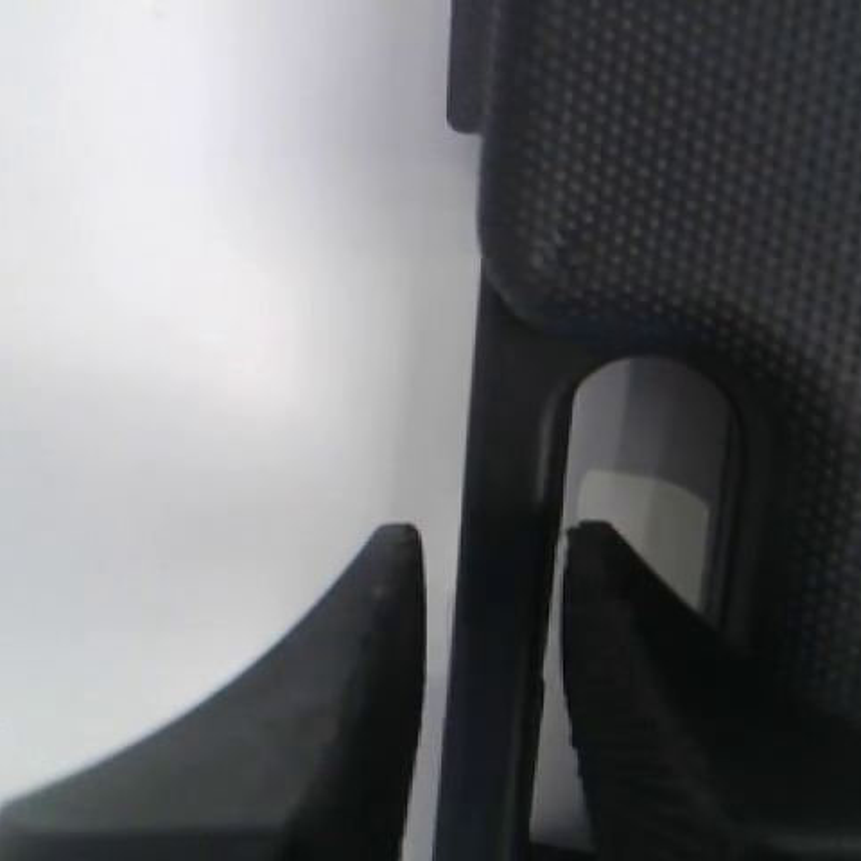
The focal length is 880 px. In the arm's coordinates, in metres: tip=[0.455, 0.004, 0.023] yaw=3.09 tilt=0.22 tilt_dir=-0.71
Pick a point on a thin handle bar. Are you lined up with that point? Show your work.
Thin handle bar: at (504, 413)
Where the gripper would land: (502, 605)
Offset right in the picture ≈ 0.000 m
Offset up in the picture ≈ 0.028 m
Picture right, in the arm's axes = (cos(yaw), sin(yaw)) = (cos(3.09), sin(3.09)) = (-0.999, 0.052)
Picture up, in the arm's axes = (-sin(yaw), cos(yaw)) = (-0.052, -0.999)
Move = offset right × picture right + offset up × picture up = 0.000 × (-0.999, 0.052) + 0.028 × (-0.052, -0.999) = (-0.001, -0.028) m
New position = tip + move = (0.455, 0.004) + (-0.001, -0.028) = (0.454, -0.024) m
Length of the move = √((-0.001)² + (-0.028)²) = 0.028 m
Lined up (within 0.02 m)? 0.028 ≥ 0.02, so no
